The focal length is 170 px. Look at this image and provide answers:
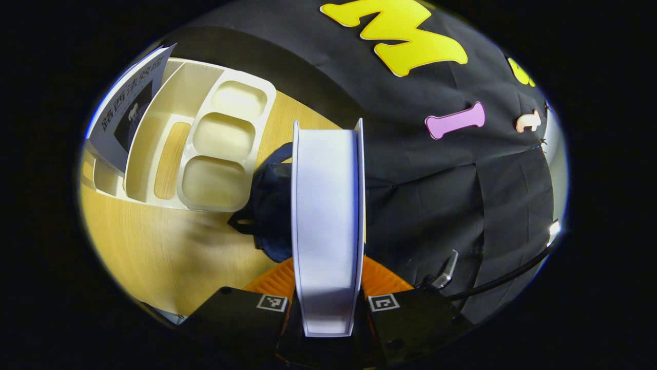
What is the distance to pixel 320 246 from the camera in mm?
88

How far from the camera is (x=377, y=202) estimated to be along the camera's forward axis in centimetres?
93.8

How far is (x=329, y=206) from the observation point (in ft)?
0.294

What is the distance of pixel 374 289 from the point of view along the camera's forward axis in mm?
80

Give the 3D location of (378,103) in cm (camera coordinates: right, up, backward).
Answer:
(16.3, 30.5, -44.4)

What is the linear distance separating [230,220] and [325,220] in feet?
0.924

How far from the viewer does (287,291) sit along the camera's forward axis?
7.9 centimetres

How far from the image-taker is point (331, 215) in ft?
0.293

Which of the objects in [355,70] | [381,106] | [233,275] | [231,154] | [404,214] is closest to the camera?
[231,154]

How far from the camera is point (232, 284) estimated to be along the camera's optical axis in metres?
0.250

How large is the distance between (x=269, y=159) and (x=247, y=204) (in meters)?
0.136

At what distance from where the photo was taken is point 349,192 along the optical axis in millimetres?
91

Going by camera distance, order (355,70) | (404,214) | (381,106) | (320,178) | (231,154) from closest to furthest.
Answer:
(320,178) → (231,154) → (355,70) → (381,106) → (404,214)

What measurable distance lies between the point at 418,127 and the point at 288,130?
47.8 cm

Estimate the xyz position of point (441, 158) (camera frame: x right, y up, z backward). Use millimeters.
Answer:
(584, 165, -683)

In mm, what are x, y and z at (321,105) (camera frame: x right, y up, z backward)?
(-22, 311, -488)

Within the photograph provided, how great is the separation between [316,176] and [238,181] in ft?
0.540

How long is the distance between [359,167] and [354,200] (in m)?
0.022

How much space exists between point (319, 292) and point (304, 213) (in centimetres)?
6.2

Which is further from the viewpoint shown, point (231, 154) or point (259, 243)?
point (259, 243)

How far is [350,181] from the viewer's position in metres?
0.091

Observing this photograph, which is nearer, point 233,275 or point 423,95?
point 233,275

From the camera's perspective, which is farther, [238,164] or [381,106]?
[381,106]
